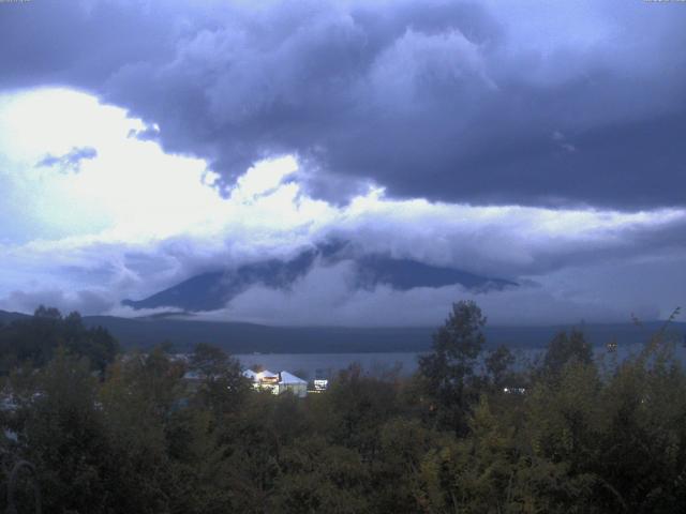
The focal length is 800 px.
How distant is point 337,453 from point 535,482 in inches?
109

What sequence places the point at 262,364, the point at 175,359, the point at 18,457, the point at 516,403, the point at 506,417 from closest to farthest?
the point at 18,457 → the point at 506,417 → the point at 516,403 → the point at 175,359 → the point at 262,364

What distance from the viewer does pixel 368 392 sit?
29703 mm

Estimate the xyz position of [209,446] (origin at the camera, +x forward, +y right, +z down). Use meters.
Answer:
(12.06, -2.02, 2.87)

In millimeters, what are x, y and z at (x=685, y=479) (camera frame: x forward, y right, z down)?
(8742, 3764, 2444)

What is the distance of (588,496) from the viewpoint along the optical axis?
894 centimetres

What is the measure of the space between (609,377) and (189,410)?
625 centimetres

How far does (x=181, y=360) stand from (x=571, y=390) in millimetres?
24693

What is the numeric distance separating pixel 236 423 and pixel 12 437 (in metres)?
15.6

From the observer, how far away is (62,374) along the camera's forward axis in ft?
30.2

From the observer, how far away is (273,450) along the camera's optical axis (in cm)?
1906

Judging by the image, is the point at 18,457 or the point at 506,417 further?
the point at 506,417

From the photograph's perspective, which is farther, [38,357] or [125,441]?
[38,357]

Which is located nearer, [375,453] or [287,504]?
[287,504]

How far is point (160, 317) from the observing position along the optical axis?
2569 inches

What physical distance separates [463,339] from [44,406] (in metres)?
25.8

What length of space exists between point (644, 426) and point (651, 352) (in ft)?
3.71

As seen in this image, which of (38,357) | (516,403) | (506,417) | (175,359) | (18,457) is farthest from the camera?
(175,359)

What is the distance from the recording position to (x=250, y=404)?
90.0 feet

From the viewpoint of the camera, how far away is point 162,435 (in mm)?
10148

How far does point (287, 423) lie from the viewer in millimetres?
25938

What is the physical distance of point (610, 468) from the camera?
29.8ft

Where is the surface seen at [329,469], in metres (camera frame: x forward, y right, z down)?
(10.09, -0.17, 2.70)
